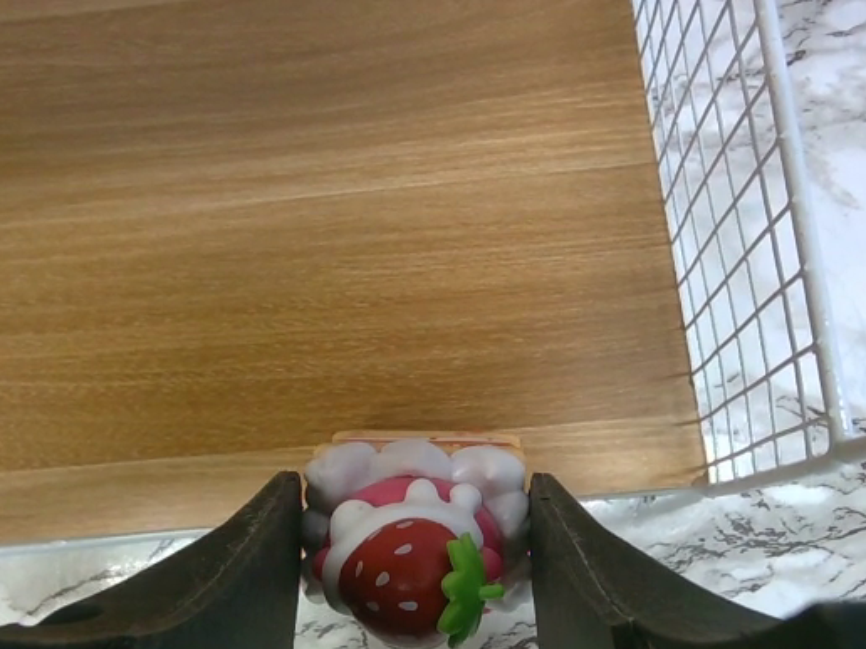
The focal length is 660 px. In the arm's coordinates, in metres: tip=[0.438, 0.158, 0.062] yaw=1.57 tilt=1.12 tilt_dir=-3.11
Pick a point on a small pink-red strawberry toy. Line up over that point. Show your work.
Small pink-red strawberry toy: pixel (408, 540)
Spot straight below the gripper: (420, 493)
Error right in the image ≈ 0.001 m
Error up in the image ≈ -0.012 m
Image right, in the arm's axes = (cos(yaw), sin(yaw)) = (cos(1.57), sin(1.57)) = (0.001, 1.000)
Image up, in the arm's axes = (-sin(yaw), cos(yaw)) = (-1.000, 0.001)
Move = error right × image right + error up × image up = 0.001 × (0.001, 1.000) + (-0.012) × (-1.000, 0.001) = (0.012, 0.001) m
New position = tip + move = (0.438, 0.158) + (0.012, 0.001) = (0.450, 0.159) m
Distance to move = √(0.012² + 0.001²) = 0.012 m
Lined up already (within 0.02 m)? 0.012 < 0.02, so yes
